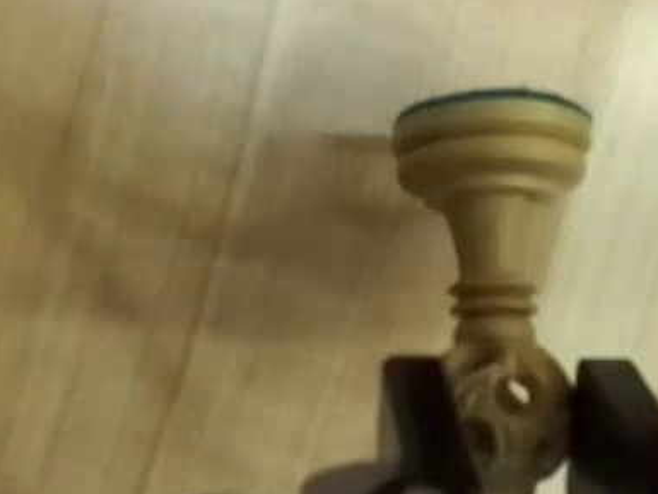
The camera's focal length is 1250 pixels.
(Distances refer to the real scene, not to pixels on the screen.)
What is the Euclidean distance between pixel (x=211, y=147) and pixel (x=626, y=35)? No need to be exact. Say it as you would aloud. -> Seven centimetres
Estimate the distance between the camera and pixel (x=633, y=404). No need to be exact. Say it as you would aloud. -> Fifteen centimetres
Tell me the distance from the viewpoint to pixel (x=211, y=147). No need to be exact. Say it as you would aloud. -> Twenty centimetres
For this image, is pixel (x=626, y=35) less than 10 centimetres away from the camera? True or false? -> False
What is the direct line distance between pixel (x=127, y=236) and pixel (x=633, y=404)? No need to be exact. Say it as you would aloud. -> Eight centimetres
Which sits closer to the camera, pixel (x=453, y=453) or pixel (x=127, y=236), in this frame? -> Pixel (x=453, y=453)
